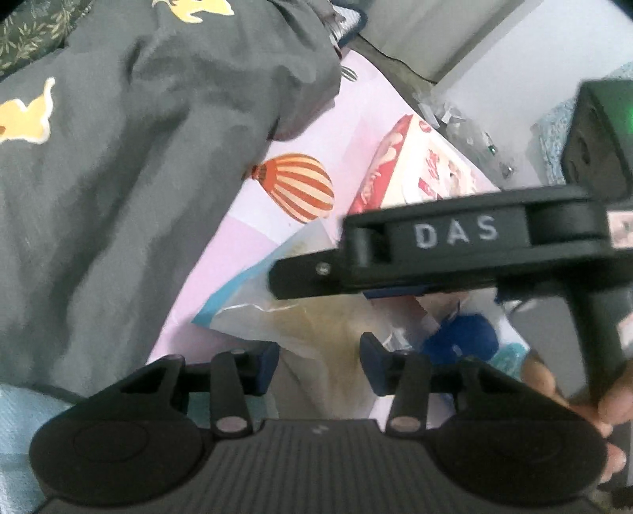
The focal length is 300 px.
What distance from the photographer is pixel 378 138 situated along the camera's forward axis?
284 millimetres

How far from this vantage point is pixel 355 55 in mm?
335

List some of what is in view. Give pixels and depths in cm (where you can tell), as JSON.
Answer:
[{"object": "grey cloth", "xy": [138, 178], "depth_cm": 12.0}, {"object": "dark band", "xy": [383, 52]}, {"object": "plain white wall", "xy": [510, 51], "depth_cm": 105.6}, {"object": "pink sheet", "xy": [237, 221], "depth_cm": 18.1}, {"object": "clear bag", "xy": [300, 316]}]

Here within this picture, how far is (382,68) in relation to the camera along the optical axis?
1.456m

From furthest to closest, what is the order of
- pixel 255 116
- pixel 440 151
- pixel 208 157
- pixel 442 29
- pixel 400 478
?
pixel 442 29, pixel 440 151, pixel 255 116, pixel 208 157, pixel 400 478

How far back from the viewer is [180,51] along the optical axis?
12.7 centimetres

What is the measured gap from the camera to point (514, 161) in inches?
57.65

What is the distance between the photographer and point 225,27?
0.521 feet

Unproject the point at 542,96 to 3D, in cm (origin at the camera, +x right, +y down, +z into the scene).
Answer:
(136.0, -104.5, 116.1)

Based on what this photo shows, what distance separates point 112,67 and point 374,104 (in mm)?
285

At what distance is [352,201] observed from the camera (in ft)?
0.776

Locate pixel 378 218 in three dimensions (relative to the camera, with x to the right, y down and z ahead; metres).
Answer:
(0.017, -0.014, 0.081)

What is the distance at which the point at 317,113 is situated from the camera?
0.809 feet

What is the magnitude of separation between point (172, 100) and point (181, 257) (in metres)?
0.088

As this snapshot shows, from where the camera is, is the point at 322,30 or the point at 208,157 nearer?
the point at 208,157

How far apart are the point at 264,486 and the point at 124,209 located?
0.129 meters

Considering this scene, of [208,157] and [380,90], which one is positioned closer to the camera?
[208,157]

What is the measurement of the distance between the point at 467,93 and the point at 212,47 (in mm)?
1860
